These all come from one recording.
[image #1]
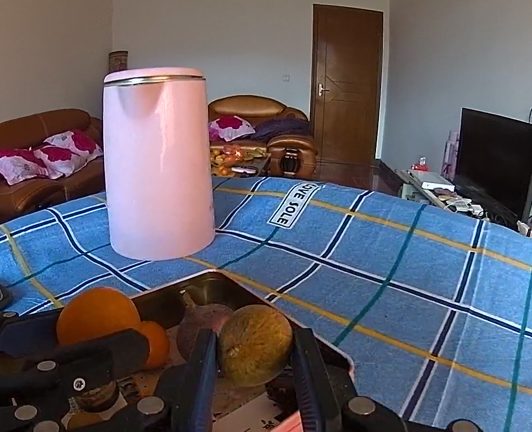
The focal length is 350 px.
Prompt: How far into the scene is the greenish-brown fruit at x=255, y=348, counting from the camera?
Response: Maybe 106 mm.

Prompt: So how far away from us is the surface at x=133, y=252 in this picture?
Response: Roughly 386 mm.

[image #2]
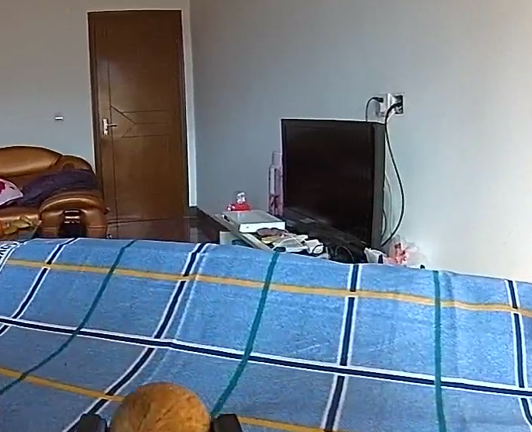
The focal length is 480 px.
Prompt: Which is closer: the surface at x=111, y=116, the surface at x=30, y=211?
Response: The surface at x=30, y=211 is the nearer one.

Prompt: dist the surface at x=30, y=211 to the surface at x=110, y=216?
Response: roughly 1332 mm

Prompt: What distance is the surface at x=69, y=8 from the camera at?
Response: I'd say 3889 mm.

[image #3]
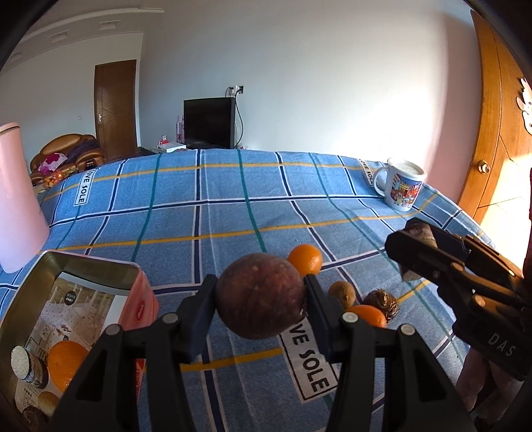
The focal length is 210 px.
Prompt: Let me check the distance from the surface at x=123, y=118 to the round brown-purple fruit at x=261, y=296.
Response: Around 4540 mm.

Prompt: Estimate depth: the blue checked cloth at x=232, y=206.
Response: I'd estimate 312 mm.

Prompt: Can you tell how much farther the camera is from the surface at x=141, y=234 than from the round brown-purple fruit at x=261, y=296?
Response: Just about 149 mm.

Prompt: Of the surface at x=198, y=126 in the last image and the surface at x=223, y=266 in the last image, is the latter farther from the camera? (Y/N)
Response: N

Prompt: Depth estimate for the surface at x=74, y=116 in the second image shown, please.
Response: Roughly 4091 mm from the viewpoint.

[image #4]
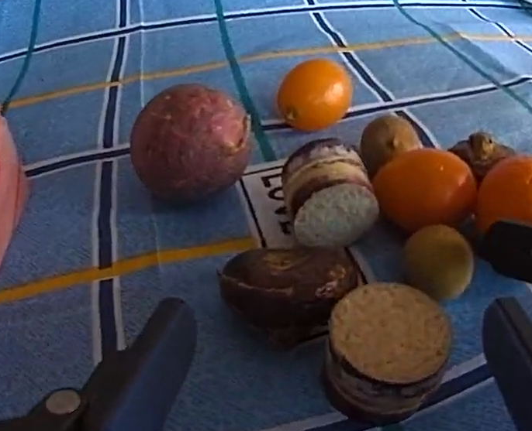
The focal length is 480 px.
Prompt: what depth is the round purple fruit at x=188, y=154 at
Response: It's roughly 174 mm from the lens.

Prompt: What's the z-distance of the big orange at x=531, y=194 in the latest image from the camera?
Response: Depth: 141 mm.

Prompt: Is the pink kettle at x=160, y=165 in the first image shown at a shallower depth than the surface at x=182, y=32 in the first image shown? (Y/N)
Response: Y

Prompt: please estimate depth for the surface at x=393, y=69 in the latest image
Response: It's roughly 289 mm from the lens.

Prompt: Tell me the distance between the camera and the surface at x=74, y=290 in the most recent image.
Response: That's 166 mm.

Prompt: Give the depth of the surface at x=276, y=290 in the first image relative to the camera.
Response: I'd estimate 333 mm.

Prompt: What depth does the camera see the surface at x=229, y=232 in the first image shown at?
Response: 457 mm.

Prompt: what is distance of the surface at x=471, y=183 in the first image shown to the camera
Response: 1762 mm.

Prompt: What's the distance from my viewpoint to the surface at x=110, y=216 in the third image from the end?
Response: Somewhere near 4405 mm.

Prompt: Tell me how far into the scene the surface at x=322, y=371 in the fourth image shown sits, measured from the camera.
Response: It's 138 mm away.

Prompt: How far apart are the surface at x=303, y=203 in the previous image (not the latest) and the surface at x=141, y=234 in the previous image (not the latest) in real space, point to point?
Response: It comes to 259 mm.

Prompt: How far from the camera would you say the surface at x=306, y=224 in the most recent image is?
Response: It's 167 mm away.

